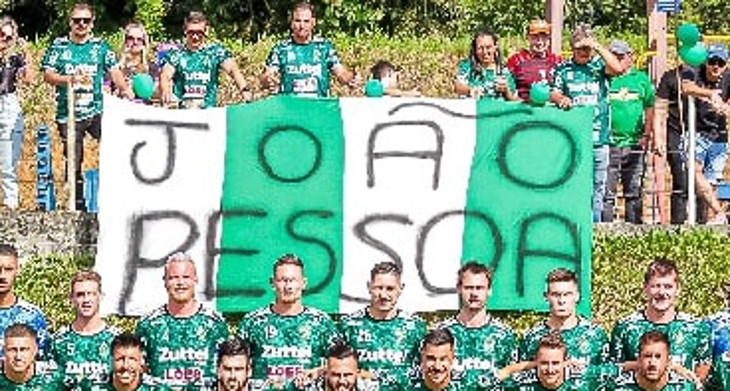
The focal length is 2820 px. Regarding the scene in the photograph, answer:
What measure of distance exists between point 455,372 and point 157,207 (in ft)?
17.1

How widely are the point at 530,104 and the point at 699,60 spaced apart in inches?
76.3

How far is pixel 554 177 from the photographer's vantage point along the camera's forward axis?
20856mm

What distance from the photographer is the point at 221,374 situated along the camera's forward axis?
15808mm

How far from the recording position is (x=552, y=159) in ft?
68.5

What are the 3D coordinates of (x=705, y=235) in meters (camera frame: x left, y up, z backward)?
(-2.67, -0.31, -22.19)

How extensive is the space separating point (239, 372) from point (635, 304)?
6.70 metres

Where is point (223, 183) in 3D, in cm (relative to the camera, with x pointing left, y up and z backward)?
(105, 9, -2077)

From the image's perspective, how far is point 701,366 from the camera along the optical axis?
16364mm

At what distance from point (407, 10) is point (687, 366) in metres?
20.6

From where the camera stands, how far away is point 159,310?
1648 cm

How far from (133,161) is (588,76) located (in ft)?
11.8

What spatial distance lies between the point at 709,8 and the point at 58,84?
15594 mm

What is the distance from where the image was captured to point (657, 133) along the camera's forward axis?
2261 cm

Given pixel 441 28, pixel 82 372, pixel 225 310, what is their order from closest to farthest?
pixel 82 372 < pixel 225 310 < pixel 441 28

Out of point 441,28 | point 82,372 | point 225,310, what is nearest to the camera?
point 82,372

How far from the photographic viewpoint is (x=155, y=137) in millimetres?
20836

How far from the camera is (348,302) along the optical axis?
20.6 meters

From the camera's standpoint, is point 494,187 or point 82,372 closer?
point 82,372

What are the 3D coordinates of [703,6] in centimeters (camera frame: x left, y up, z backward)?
(-426, 237, -3561)

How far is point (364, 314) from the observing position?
16502 mm

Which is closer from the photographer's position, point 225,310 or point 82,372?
point 82,372

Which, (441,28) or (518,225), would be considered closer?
(518,225)
